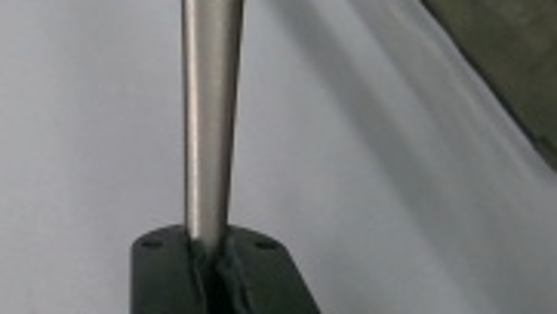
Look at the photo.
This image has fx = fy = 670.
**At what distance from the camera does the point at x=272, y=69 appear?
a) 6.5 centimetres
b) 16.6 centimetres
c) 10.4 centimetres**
b)

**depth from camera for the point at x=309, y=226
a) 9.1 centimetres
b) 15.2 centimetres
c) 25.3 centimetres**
b)

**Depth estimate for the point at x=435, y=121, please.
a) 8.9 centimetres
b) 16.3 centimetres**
b)

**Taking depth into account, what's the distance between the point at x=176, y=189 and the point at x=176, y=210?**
0.5 centimetres

